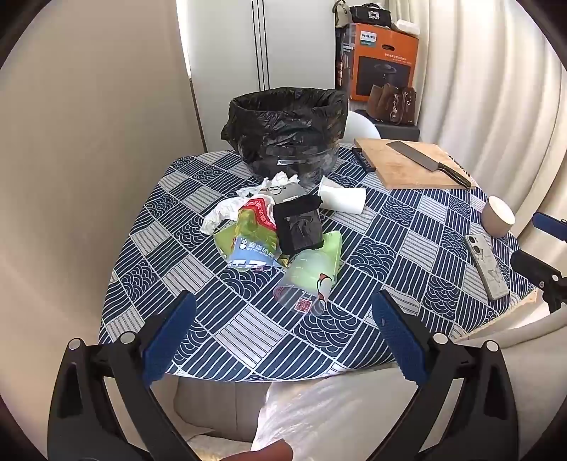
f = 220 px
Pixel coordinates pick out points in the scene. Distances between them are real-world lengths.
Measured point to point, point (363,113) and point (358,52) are 40.0 centimeters apart.
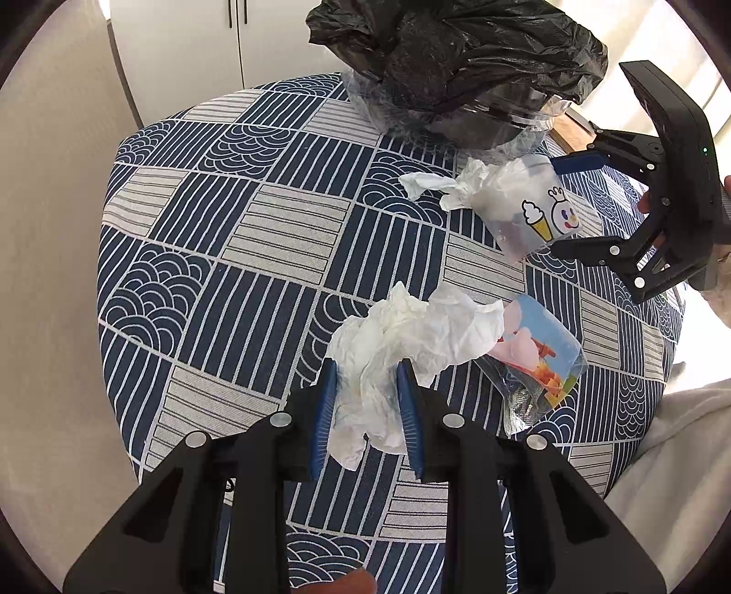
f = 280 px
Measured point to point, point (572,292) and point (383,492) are 23.2 centimeters apart.
